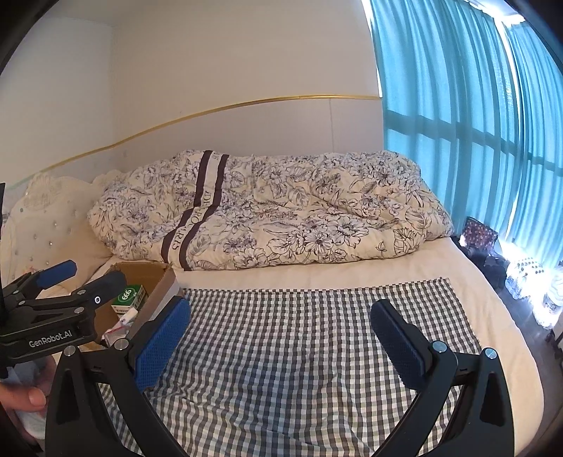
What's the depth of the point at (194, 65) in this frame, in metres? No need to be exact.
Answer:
1.05 m
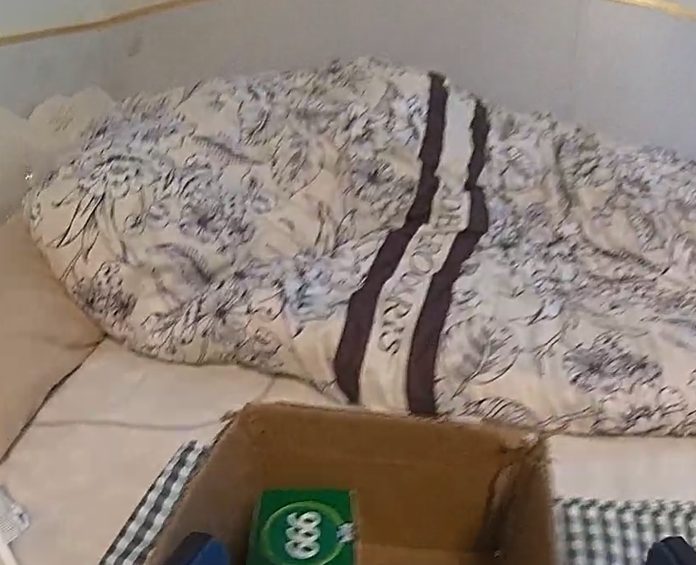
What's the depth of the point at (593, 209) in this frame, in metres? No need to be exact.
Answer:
0.79 m
